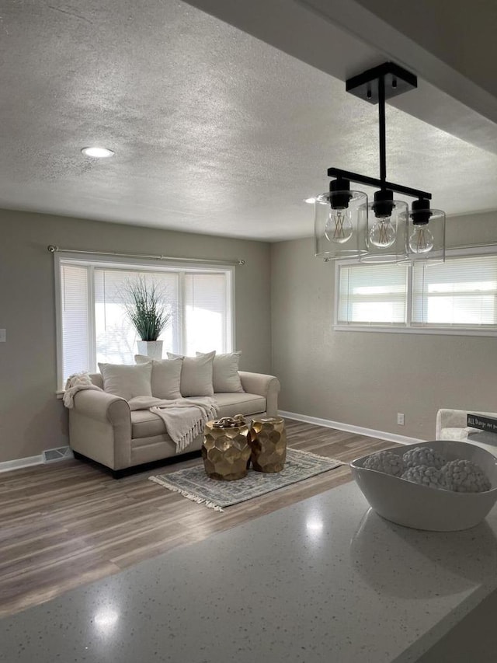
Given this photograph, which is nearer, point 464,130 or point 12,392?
point 464,130

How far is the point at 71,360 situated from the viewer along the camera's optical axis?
508cm

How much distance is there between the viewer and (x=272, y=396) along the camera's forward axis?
559cm

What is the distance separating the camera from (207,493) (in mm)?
3838

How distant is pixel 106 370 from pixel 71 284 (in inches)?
38.6

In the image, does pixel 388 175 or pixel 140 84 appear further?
pixel 388 175

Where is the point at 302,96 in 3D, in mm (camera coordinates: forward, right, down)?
(2137, 227, -984)

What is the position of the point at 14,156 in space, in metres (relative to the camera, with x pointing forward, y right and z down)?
(2.92, -1.34, -1.00)

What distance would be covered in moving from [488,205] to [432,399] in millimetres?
1893

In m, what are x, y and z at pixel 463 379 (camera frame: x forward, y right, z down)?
(4.79, 2.02, 0.45)

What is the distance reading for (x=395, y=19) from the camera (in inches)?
43.4

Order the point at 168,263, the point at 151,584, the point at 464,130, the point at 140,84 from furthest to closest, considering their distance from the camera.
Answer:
1. the point at 168,263
2. the point at 140,84
3. the point at 464,130
4. the point at 151,584

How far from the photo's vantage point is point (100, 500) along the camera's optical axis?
3764 millimetres

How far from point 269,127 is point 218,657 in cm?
229

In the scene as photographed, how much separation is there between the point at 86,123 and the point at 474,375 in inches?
154

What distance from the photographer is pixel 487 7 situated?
4.65ft

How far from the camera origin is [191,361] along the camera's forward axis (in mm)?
5395

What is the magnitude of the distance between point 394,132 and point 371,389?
3.50 m

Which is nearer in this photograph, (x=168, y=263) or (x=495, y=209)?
(x=495, y=209)

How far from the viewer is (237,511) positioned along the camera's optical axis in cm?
352

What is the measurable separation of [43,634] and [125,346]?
480 cm

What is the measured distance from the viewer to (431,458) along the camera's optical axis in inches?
55.4

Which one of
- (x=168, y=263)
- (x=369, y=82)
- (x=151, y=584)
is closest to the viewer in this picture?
(x=151, y=584)
